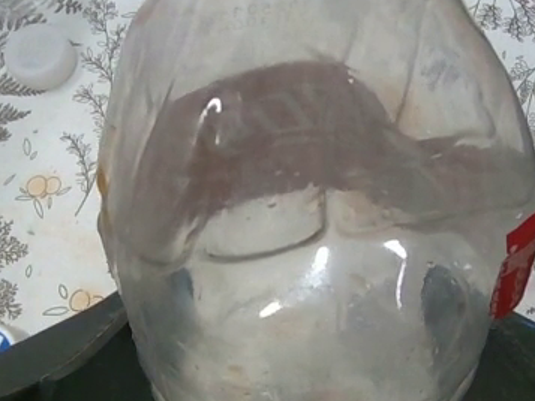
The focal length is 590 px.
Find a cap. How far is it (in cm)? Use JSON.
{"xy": [39, 53], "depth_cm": 28.9}
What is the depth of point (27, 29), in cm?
29.4
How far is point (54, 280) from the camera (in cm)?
26.3
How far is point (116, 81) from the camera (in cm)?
30.2
